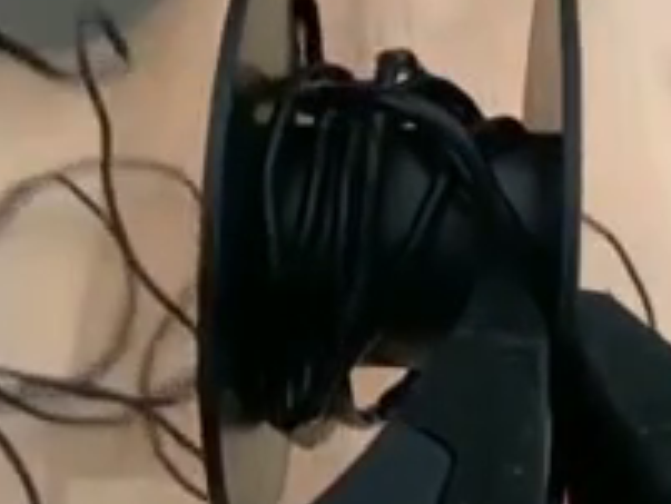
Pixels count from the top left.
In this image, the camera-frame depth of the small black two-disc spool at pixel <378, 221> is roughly 5.0 inches.
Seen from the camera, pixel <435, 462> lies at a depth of 2.7 inches.
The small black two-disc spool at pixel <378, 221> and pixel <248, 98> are 0.8 inches apart.
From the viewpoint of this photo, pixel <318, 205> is 5.0 inches away.
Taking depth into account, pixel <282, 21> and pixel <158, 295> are 10.1 inches apart.
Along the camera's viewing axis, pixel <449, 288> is 5.0 inches out.
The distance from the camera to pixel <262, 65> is 5.0 inches.
